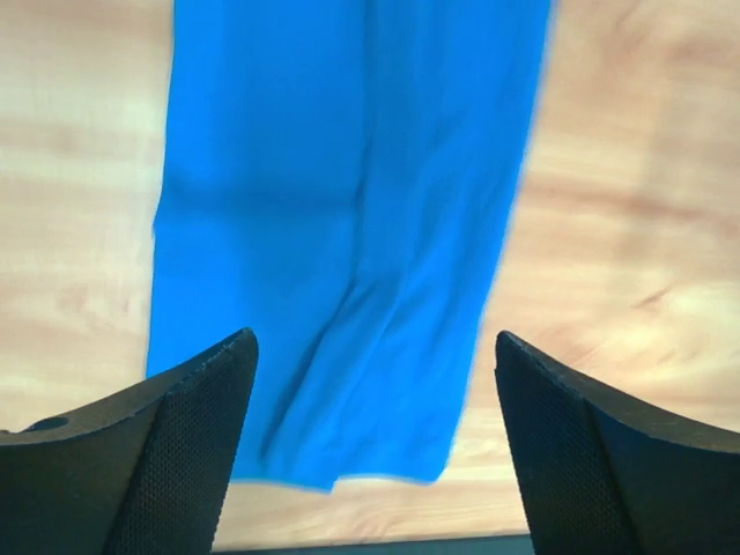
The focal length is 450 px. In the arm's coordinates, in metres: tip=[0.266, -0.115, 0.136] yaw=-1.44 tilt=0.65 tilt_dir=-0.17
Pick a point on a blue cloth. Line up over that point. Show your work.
Blue cloth: pixel (348, 133)
Where the gripper would land: (331, 268)
Gap right in the image ≈ 0.009 m
Gap up in the image ≈ 0.073 m
Image right, in the arm's axes = (cos(yaw), sin(yaw)) = (cos(-1.44), sin(-1.44)) = (0.130, -0.991)
Image up, in the arm's axes = (-sin(yaw), cos(yaw)) = (0.991, 0.130)
Move = gap right × image right + gap up × image up = 0.009 × (0.130, -0.991) + 0.073 × (0.991, 0.130) = (0.074, 0.001) m
Goal = tip + move = (0.266, -0.115) + (0.074, 0.001) = (0.340, -0.114) m
Length of the move = √(0.074² + 0.001²) = 0.074 m
Lined up before the move (within 0.02 m)? 0.074 ≥ 0.02, so no
